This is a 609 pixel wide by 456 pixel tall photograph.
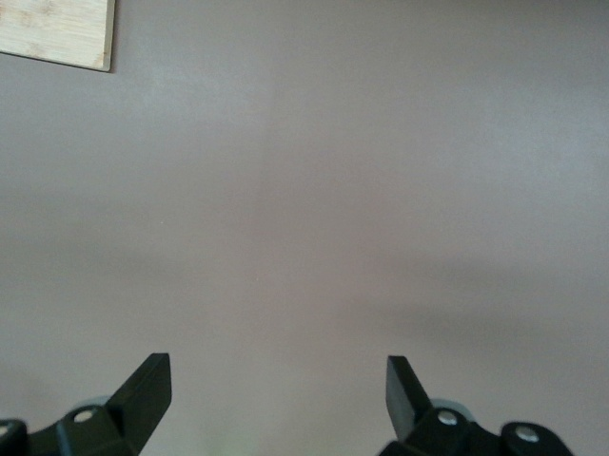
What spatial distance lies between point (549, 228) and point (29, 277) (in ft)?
2.63

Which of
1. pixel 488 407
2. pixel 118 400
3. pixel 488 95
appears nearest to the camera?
pixel 118 400

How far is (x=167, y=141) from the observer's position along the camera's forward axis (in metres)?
0.53

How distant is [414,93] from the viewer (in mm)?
498

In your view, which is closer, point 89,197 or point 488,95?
point 488,95

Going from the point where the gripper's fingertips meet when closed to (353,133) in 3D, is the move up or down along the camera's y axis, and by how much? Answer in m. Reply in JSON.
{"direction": "up", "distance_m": 0.194}

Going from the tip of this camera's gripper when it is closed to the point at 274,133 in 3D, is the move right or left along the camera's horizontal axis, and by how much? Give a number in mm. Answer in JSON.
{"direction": "left", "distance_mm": 35}

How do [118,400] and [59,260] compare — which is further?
[59,260]

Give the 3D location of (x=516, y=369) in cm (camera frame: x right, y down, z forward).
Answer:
(32.4, 21.7, 56.5)

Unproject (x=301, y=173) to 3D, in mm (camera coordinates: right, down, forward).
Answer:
(-8, -81, 529)

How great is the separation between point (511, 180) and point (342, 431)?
47.5 centimetres

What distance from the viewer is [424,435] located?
98 mm

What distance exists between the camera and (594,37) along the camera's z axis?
1.546ft

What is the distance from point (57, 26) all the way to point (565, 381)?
0.90 m

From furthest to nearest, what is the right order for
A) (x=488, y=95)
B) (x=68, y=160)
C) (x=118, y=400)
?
(x=68, y=160)
(x=488, y=95)
(x=118, y=400)

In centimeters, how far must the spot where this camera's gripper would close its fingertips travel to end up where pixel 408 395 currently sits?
6.4

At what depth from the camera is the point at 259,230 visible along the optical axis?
0.55m

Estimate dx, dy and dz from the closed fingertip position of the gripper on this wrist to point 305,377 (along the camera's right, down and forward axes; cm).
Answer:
(0.9, 17.9, 42.8)

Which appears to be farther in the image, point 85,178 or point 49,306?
point 49,306

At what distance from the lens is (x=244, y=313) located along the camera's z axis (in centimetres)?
57.7

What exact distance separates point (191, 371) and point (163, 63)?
1.564 ft

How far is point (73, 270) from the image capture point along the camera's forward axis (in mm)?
581

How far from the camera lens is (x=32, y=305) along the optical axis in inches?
23.50

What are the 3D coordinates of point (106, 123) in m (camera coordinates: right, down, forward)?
(-0.292, -0.154, 0.532)

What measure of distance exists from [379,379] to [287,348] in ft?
0.51

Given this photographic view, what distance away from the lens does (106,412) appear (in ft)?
0.35

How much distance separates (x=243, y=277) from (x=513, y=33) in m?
0.50
